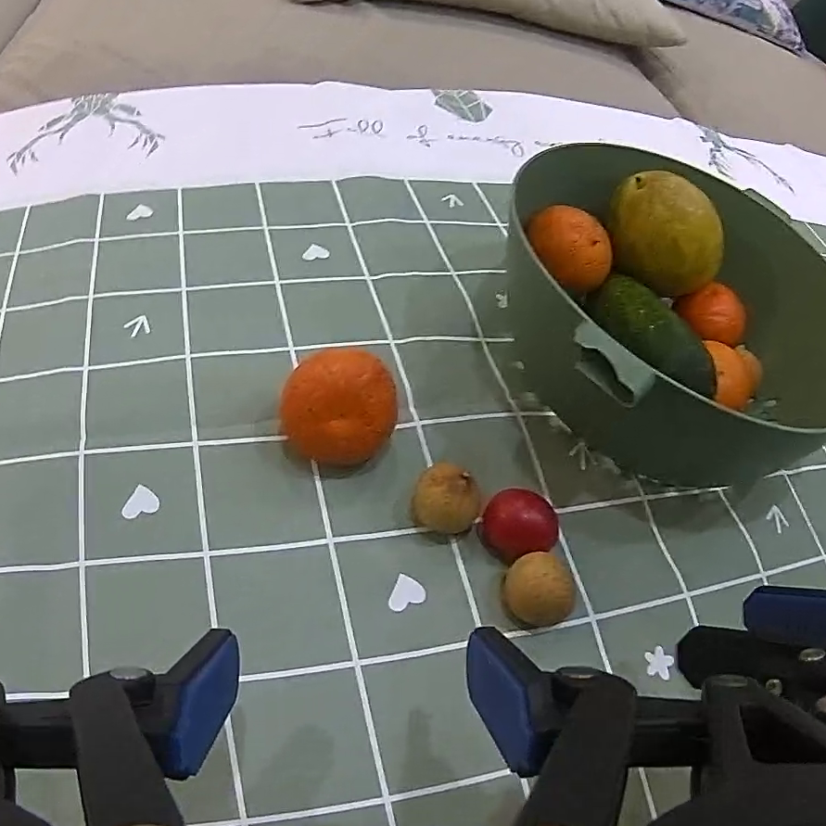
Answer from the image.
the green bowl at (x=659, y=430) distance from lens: 24.3 centimetres
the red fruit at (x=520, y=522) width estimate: 3.0 centimetres
